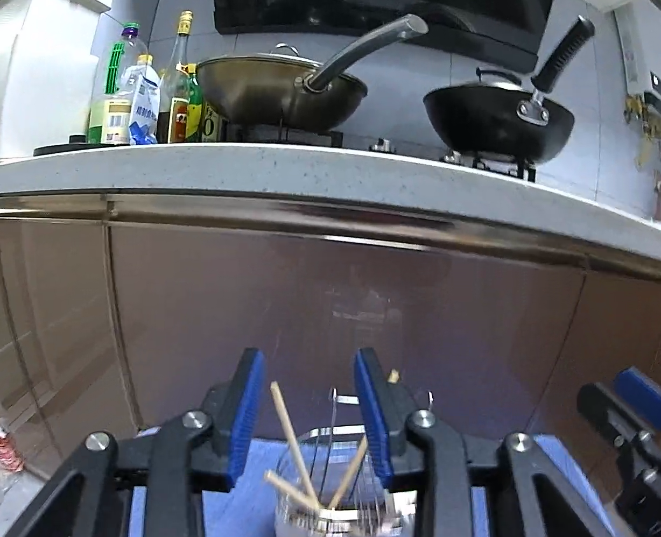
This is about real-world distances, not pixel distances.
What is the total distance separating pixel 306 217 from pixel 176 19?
0.905m

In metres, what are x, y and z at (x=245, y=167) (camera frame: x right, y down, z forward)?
(-0.075, -0.090, 0.278)

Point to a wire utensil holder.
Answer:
(341, 532)

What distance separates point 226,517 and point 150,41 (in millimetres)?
1131

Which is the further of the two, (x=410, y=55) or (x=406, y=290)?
(x=410, y=55)

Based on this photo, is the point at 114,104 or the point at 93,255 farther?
the point at 114,104

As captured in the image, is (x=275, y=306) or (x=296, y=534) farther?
(x=275, y=306)

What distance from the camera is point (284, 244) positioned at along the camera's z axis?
0.305 meters

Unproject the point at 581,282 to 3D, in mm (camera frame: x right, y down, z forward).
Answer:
(306, 16, 317)

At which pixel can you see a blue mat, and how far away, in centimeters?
[233, 527], 23.9 centimeters

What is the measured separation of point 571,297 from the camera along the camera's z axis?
12.71 inches

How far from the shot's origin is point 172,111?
1.820 ft

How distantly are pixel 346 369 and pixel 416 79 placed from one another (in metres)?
0.768

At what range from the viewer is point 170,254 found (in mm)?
308

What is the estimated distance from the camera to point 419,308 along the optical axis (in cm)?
32.4

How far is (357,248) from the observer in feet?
1.003

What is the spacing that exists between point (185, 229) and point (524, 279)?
35.7cm

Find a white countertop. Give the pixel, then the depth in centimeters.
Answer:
(260, 167), 27.8 centimeters

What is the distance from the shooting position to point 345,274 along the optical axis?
31.3 cm

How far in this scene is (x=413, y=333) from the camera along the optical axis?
332mm
